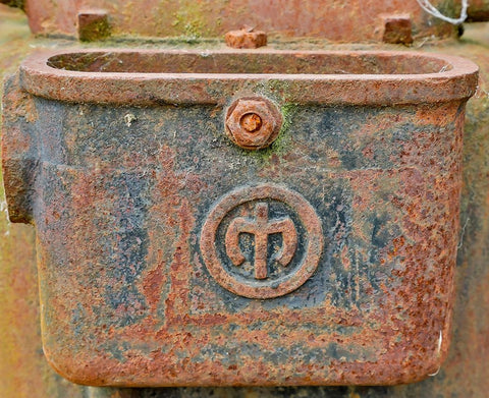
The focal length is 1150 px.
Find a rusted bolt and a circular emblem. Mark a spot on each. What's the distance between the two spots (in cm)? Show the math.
Rusted bolt: at (253, 122), depth ≈ 43.5 cm
Circular emblem: at (262, 241), depth ≈ 44.8 cm
Gap across the image ≈ 4.6 cm
Depth gap = 44.8 - 43.5 = 1.3 cm
Distance = √(gap across the image² + depth gap²) = √(4.6² + 1.3²) = 4.8 cm
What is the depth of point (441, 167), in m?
0.448
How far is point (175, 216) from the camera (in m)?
0.447
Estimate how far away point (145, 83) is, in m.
0.433
